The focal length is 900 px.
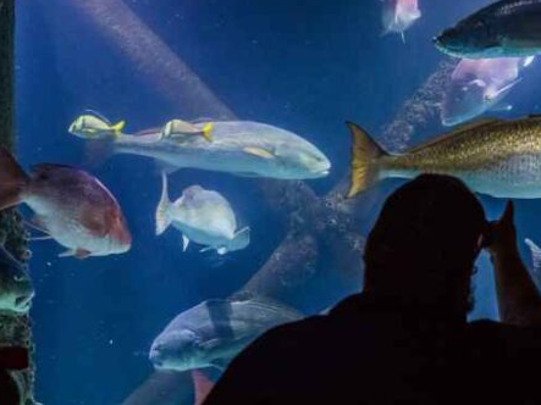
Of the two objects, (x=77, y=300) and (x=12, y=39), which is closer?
(x=12, y=39)

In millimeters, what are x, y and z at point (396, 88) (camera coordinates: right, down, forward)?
(1724, -1556, 12318)

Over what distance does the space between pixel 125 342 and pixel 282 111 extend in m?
3.82

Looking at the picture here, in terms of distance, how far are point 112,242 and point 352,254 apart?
530 cm

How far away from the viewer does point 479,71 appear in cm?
872

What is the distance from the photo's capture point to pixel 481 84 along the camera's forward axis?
862 cm

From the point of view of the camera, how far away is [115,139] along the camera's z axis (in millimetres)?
8523

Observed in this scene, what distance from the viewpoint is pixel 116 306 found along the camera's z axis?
40.2 ft

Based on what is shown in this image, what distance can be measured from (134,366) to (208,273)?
182cm

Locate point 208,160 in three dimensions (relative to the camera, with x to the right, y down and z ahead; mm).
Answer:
(-554, -373, 8130)

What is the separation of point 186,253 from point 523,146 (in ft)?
27.4

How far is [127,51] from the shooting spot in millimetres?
10501

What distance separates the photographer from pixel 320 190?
10.6m

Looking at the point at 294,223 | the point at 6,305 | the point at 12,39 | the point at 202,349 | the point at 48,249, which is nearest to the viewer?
the point at 6,305

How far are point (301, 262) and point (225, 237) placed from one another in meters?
1.56

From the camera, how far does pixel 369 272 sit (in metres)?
1.84

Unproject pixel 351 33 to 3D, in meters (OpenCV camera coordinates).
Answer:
(1.12, -2.34, 12.55)

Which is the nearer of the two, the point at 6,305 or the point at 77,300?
the point at 6,305

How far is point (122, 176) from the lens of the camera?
1202cm

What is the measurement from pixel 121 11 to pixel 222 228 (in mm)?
3753

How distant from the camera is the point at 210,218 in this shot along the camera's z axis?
8.35 metres

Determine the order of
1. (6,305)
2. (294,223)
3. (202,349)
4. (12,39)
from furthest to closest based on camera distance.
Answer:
(294,223) > (202,349) > (12,39) > (6,305)
